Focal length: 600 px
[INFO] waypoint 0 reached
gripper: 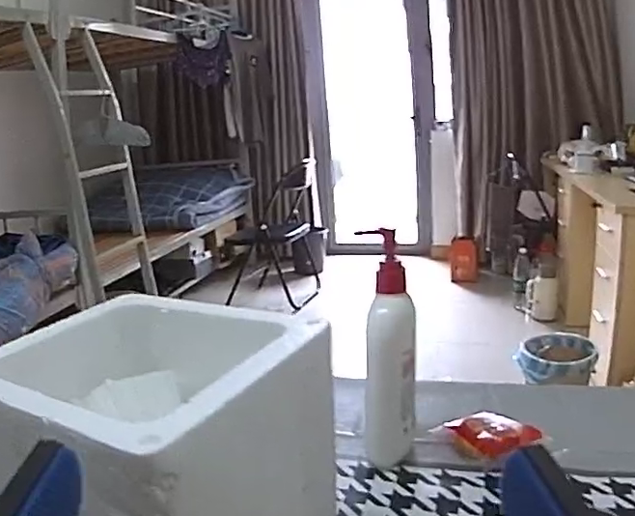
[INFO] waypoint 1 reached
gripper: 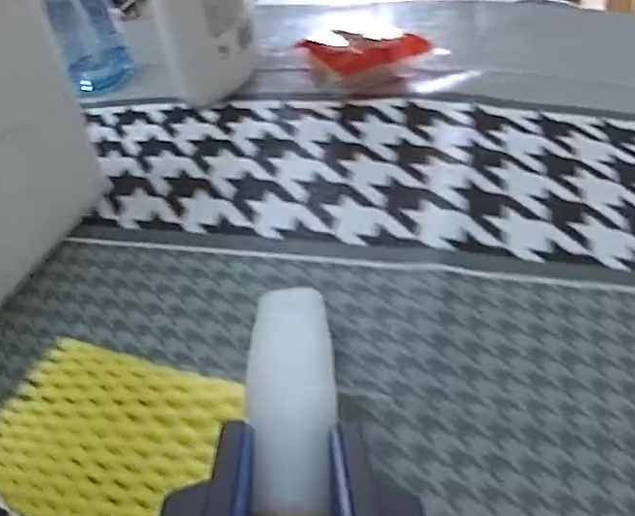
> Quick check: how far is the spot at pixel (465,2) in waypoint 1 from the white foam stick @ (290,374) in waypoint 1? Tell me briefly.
Estimated: 0.39 m.
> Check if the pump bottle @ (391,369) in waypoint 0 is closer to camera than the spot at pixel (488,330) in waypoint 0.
yes
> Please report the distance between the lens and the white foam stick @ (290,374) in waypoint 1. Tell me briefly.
Roughly 0.13 m from the viewpoint.
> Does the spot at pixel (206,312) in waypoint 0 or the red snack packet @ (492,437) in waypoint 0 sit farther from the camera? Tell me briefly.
The red snack packet @ (492,437) in waypoint 0.
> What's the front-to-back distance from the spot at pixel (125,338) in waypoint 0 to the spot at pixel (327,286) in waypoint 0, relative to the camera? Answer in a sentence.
It's 3.15 m farther away.
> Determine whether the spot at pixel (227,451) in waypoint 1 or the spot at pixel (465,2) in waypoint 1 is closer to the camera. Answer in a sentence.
The nearer one is the spot at pixel (227,451) in waypoint 1.
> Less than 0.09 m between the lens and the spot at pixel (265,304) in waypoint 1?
no
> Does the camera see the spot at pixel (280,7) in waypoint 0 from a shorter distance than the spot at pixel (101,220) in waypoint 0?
no
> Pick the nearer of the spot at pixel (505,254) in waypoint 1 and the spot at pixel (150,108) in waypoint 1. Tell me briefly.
Looks like the spot at pixel (505,254) in waypoint 1.
